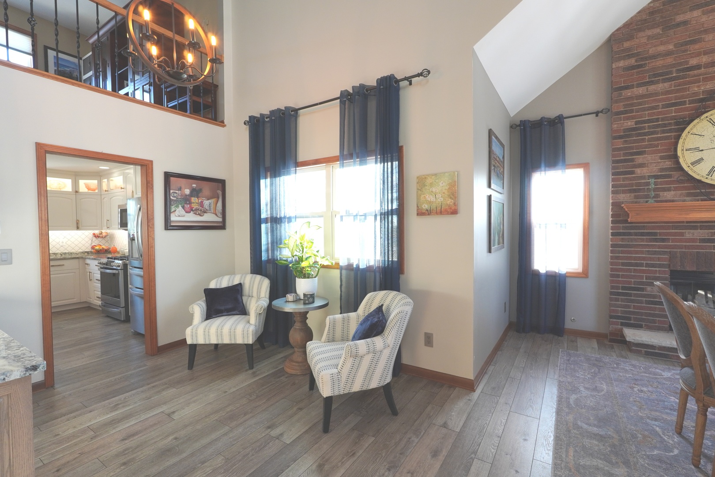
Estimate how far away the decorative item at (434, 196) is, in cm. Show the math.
Edges: (437, 173), (437, 215)
Actual span ≈ 36.0 cm
Apparent span = 215 − 173 = 42 px
Focal length ≈ 320 px
Distance = focal length × actual span / apparent span = 320 × 36.0 / 42 = 274.3 cm
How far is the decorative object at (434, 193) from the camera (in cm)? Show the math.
Edges: (437, 173), (437, 215)
Actual span ≈ 36.0 cm
Apparent span = 215 − 173 = 42 px
Distance = focal length × actual span / apparent span = 320 × 36.0 / 42 = 274.3 cm
